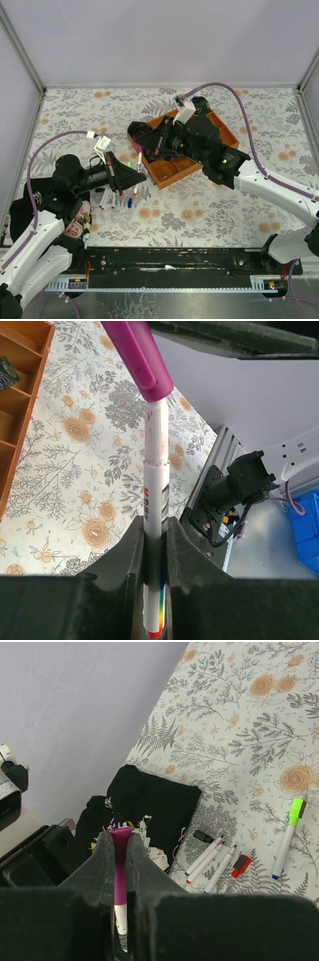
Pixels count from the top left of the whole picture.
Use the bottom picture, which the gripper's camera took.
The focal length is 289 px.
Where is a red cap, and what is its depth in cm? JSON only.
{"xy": [241, 865], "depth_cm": 39.6}
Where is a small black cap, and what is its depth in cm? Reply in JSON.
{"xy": [202, 836], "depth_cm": 45.6}
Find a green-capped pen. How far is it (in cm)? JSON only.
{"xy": [288, 828], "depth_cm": 36.8}
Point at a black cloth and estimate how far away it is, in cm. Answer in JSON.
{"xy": [152, 801], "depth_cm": 54.1}
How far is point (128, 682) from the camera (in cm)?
67.6
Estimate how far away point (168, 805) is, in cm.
51.1
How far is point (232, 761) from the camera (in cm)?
47.0
